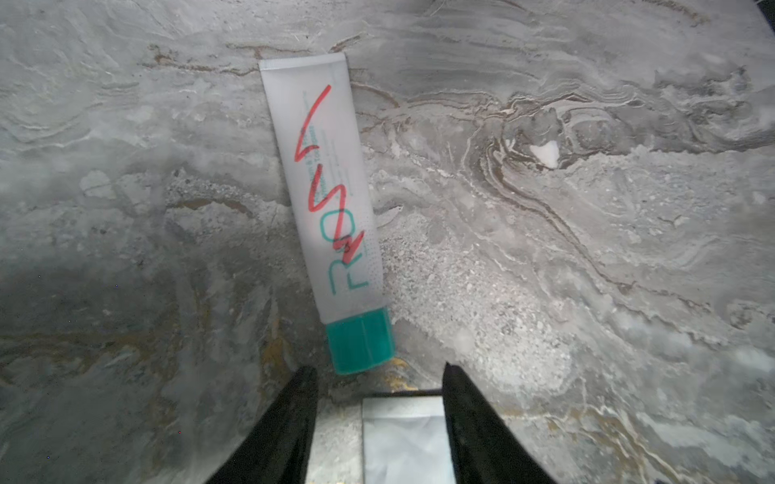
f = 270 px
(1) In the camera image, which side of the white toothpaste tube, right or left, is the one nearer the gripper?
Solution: right
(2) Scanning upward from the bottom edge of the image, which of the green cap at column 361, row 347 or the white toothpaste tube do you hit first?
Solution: the green cap
